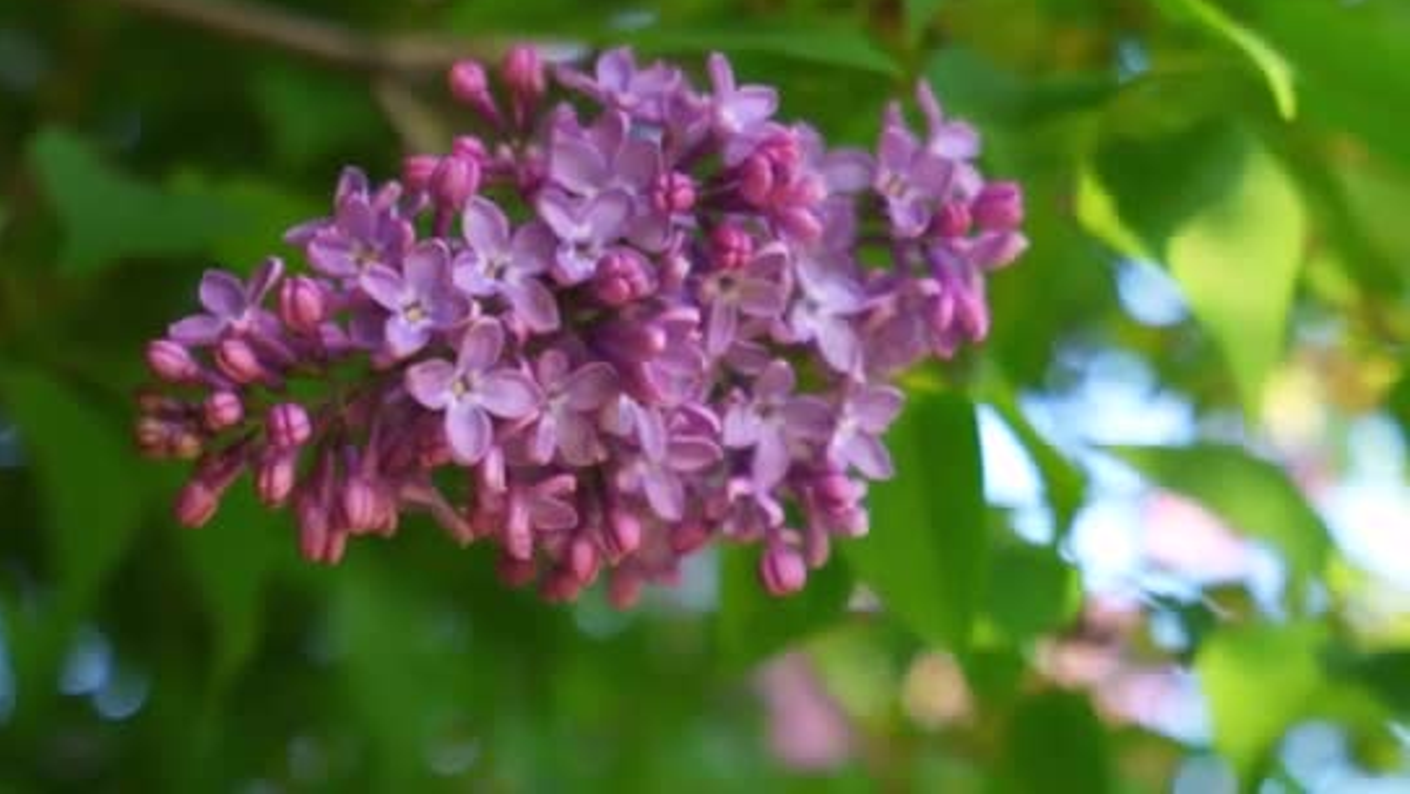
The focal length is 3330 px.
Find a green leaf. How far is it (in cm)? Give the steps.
Location: (1210, 235)
Opposite edges: (1153, 139), (1281, 355)
Size in the image = √((1281 - 1153)² + (355 - 139)²) = 251 px
Actual size ≈ 3.8 cm
Depth = focal length × actual size / size in the image = 3330 × 3.8 / 251 = 50.4 cm
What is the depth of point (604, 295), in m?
0.43
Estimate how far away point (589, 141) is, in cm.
44.1
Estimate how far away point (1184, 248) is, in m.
0.50
